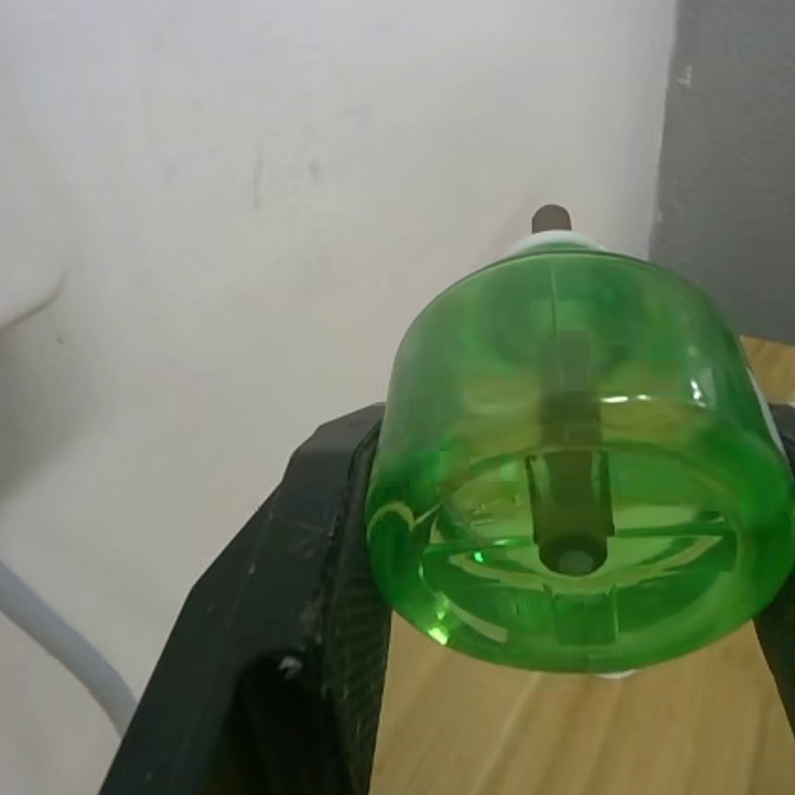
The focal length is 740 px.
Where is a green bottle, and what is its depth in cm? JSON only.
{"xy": [581, 502], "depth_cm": 6.9}
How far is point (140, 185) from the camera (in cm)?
19.6
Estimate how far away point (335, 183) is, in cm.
26.9
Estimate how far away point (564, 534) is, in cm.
7.1
